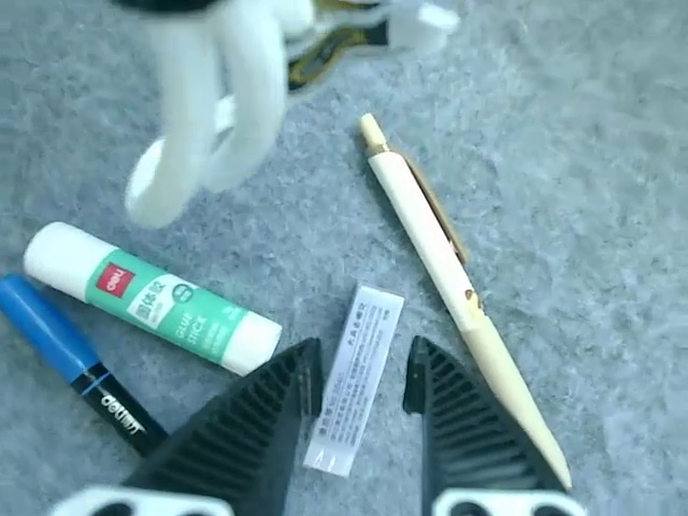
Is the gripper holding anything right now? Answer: No, its fingers are open and don't appear to be gripping anything.
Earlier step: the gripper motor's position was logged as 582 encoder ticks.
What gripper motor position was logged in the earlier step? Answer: 582 encoder ticks
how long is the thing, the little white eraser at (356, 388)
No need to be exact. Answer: 6 cm.
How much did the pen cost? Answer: I can't tell the pen's price from a photo.
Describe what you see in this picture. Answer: A glue stick, a blue and black marker, a cream pen and a small white block with printed text lie on a mottled grey surface, with black gripper fingers at the bottom and a blurry white object at the top.
